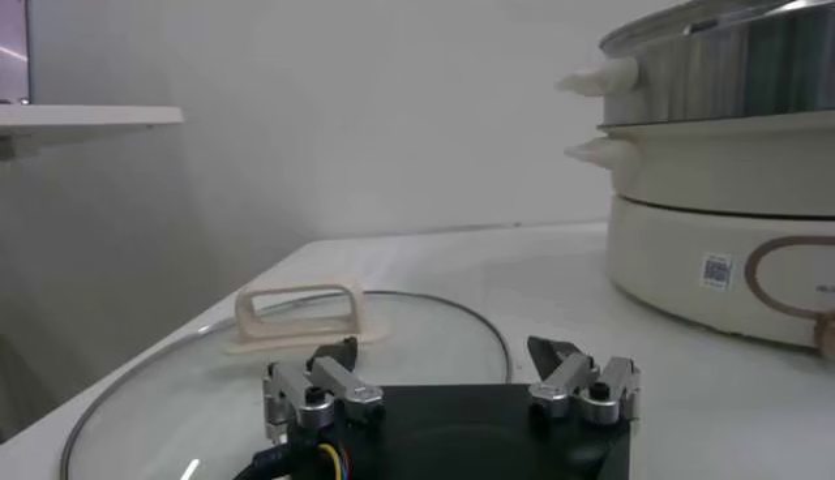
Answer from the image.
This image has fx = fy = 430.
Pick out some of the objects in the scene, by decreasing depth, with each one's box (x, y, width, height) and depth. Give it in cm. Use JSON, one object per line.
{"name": "white wall shelf", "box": [0, 104, 184, 56], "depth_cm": 35.3}
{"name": "glass pot lid", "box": [61, 291, 449, 189], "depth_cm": 27.4}
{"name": "metal steamer pot", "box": [561, 0, 274, 127], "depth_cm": 26.7}
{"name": "white electric cooker", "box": [558, 0, 277, 356], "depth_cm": 26.7}

